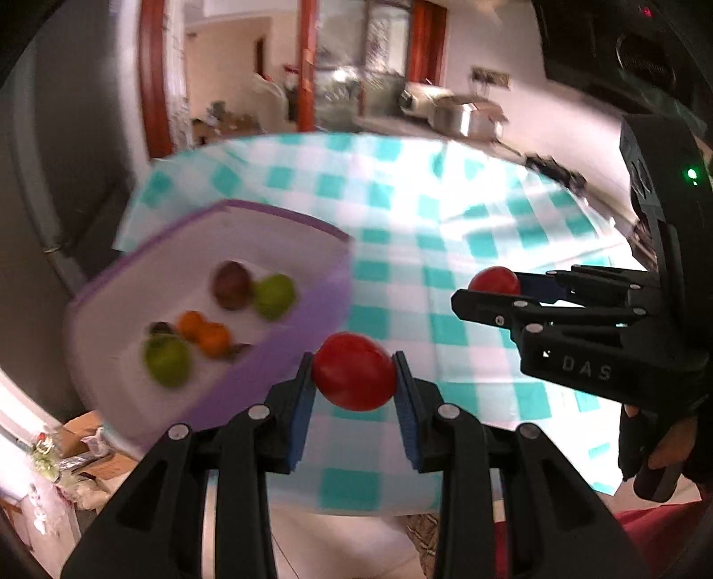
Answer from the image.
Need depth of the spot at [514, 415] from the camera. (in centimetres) 27.3 cm
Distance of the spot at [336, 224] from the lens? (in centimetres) 56.6 cm
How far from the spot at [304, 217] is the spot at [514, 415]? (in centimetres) 37.0 cm
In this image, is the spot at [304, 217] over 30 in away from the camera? No
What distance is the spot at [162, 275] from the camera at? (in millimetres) 348 mm
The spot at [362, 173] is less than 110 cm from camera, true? Yes
